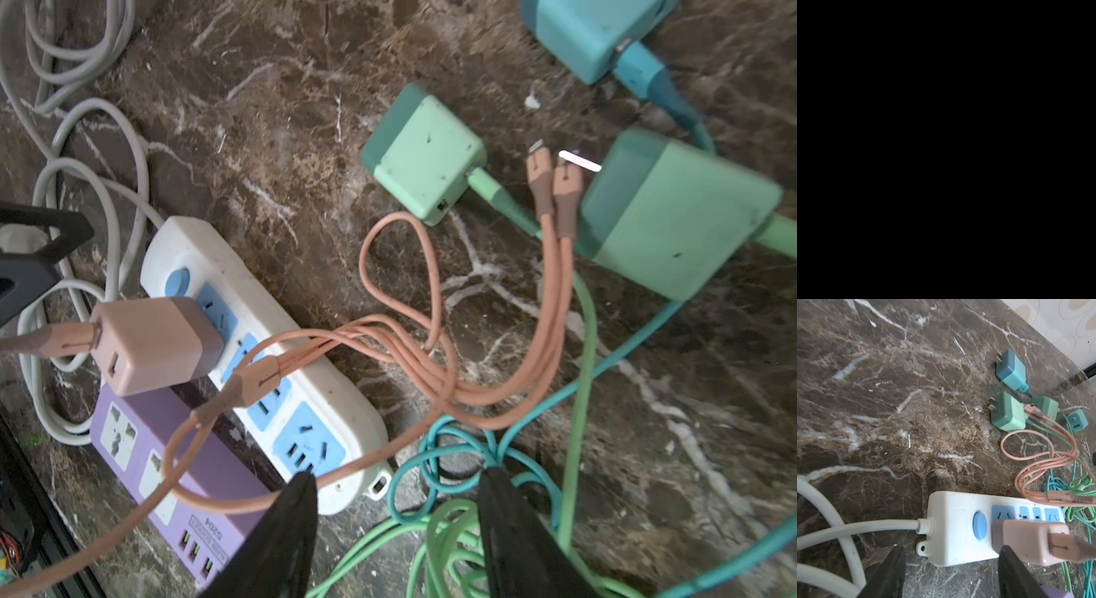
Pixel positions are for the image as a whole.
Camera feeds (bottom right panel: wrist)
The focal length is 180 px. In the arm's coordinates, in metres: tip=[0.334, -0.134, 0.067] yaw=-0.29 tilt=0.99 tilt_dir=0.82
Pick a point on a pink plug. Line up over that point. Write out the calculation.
Pink plug: at (1026, 542)
Spot straight below the gripper: (906, 550)
Error right in the picture ~ 0.063 m
Error up in the picture ~ 0.004 m
Picture right, in the arm's axes = (cos(yaw), sin(yaw)) = (cos(-0.29), sin(-0.29)) = (0.958, -0.286)
Picture up, in the arm's axes = (-sin(yaw), cos(yaw)) = (0.286, 0.958)
Move = error right * picture right + error up * picture up = 0.063 * (0.958, -0.286) + 0.004 * (0.286, 0.958) = (0.061, -0.014) m
New position = tip + move = (0.334, -0.134) + (0.061, -0.014) = (0.395, -0.148) m
Length of the move = sqrt(0.061**2 + (-0.014)**2) = 0.063 m
Lined up before moving (within 0.02 m)? 0.063 >= 0.02, so no
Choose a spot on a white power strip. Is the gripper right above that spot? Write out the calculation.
White power strip: at (955, 506)
Spot straight below the gripper: (906, 550)
Error right in the picture ~ 0.026 m
Error up in the picture ~ 0.029 m
Picture right, in the arm's axes = (cos(yaw), sin(yaw)) = (cos(-0.29), sin(-0.29)) = (0.958, -0.286)
Picture up, in the arm's axes = (-sin(yaw), cos(yaw)) = (0.286, 0.958)
Move = error right * picture right + error up * picture up = 0.026 * (0.958, -0.286) + 0.029 * (0.286, 0.958) = (0.033, 0.020) m
New position = tip + move = (0.334, -0.134) + (0.033, 0.020) = (0.367, -0.114) m
Length of the move = sqrt(0.033**2 + 0.020**2) = 0.039 m
Lined up (within 0.02 m)? 0.039 >= 0.02, so no
